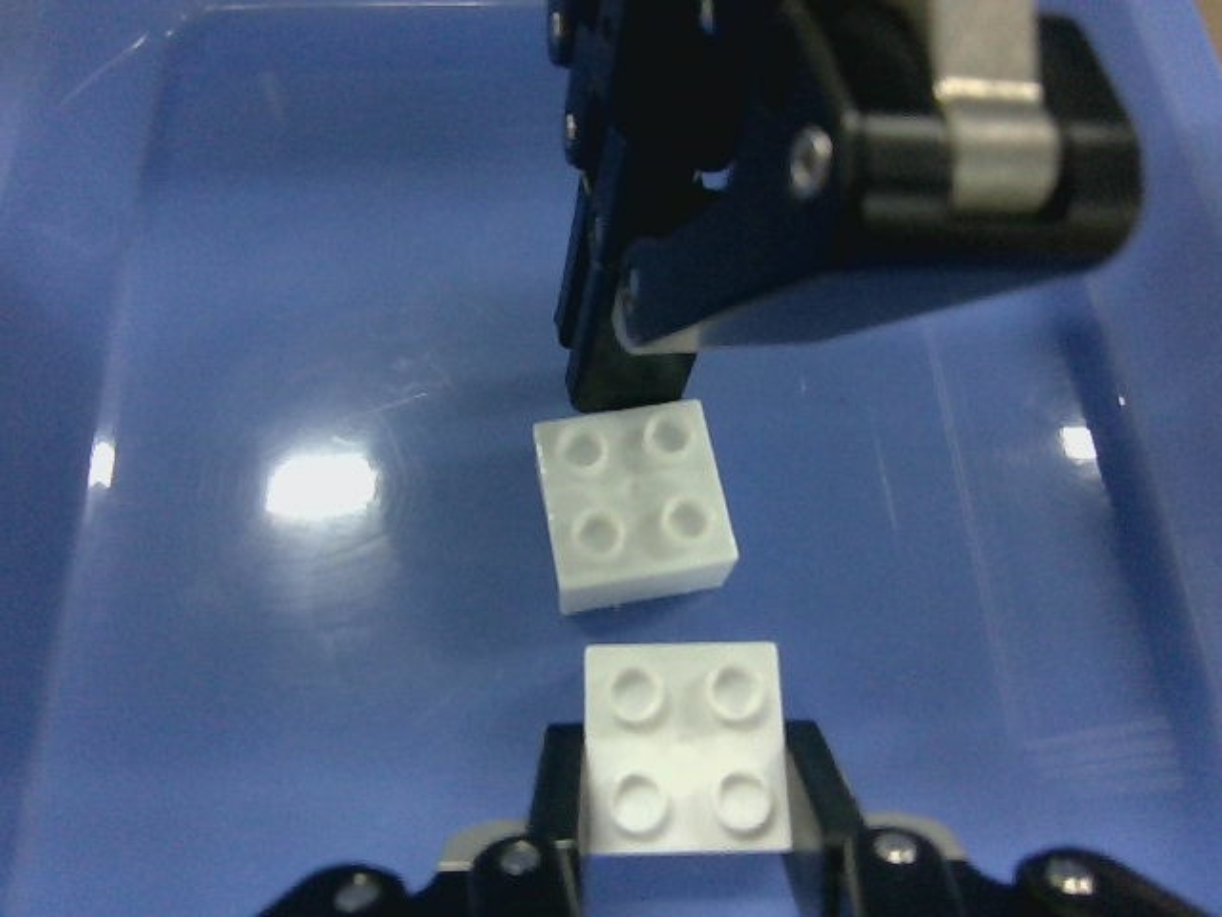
**Question:** How wide is the held white block located at x=686, y=768, so I know how far to open the claw (cm)? Number only.
**Answer:** 3.1

**Question:** Estimate the distance that separates the held white block located at x=686, y=768 and the loose white block located at x=632, y=503. Measure in cm. Number only.
**Answer:** 4.5

